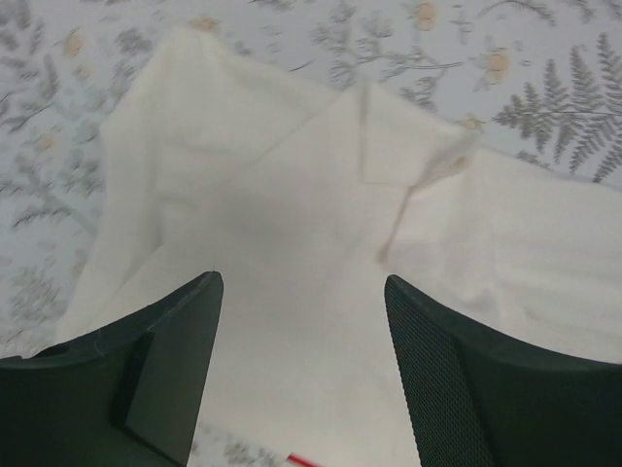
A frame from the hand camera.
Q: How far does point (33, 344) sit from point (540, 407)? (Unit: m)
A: 0.313 meters
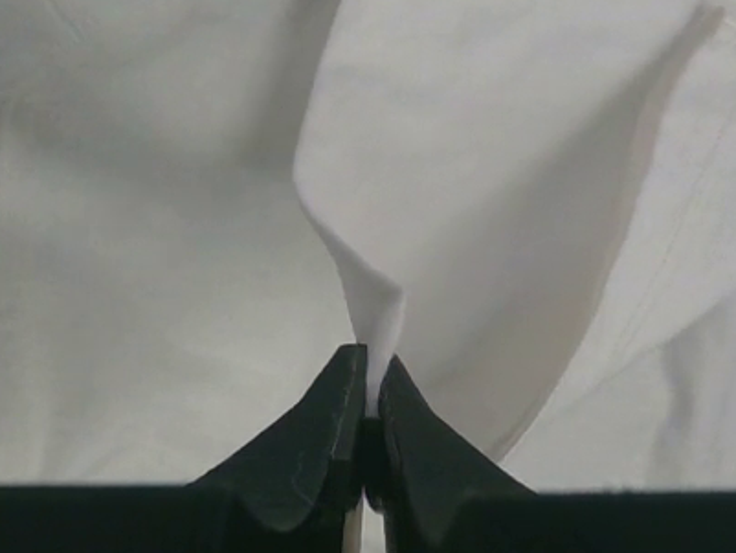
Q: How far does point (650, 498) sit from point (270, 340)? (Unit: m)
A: 0.194 meters
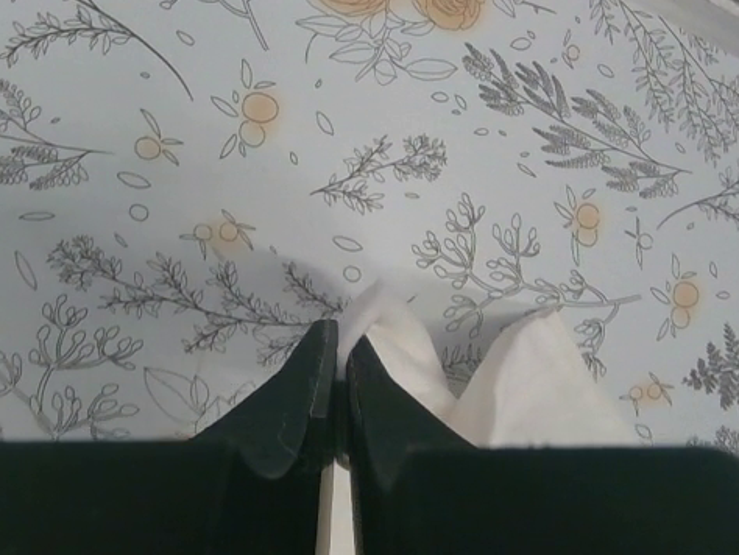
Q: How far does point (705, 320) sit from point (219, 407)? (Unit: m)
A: 0.208 meters
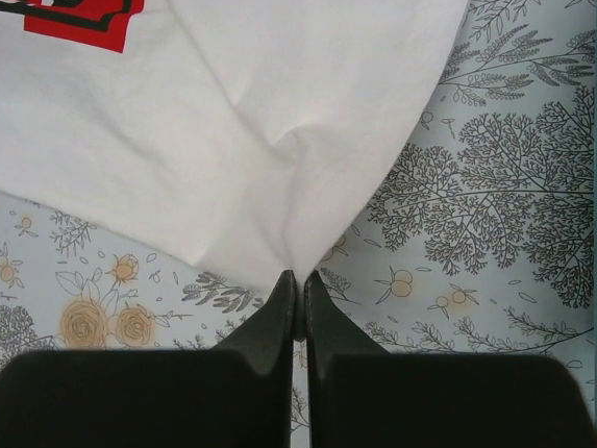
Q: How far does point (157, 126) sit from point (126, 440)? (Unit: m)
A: 0.256 meters
